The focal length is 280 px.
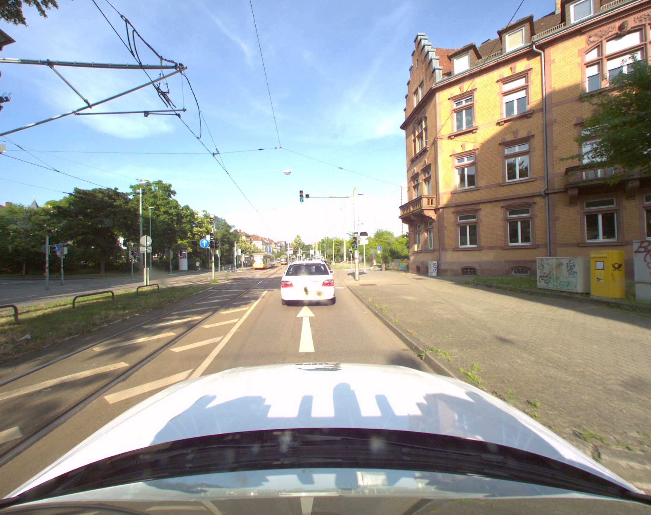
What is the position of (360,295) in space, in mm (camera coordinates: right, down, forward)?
(1239, 1404, 10581)

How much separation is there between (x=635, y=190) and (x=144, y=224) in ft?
147

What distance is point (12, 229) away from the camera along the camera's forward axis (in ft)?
143

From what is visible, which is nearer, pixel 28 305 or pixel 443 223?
pixel 28 305

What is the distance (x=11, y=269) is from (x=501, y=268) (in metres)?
57.0

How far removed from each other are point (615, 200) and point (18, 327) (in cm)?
2290

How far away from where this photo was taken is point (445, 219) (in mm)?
19219

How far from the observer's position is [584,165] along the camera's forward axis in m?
8.89

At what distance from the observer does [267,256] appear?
53.0 metres

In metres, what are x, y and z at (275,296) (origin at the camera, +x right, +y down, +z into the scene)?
(-2.13, 1.61, 11.84)

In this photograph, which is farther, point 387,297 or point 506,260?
point 506,260

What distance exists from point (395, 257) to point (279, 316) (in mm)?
23173

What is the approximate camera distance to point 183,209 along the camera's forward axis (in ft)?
127

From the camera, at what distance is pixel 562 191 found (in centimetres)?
1545

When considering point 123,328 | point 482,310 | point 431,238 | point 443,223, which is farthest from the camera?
point 431,238

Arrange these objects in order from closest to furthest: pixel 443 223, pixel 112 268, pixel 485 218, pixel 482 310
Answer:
pixel 482 310
pixel 485 218
pixel 443 223
pixel 112 268

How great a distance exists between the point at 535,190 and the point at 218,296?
695 inches

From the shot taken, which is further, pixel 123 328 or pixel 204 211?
pixel 204 211

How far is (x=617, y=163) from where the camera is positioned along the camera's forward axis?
27.7ft

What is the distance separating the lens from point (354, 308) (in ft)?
28.4

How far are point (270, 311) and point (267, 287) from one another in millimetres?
7651

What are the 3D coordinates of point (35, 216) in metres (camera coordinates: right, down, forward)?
(-36.57, -5.08, 34.02)

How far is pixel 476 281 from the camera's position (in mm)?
12922
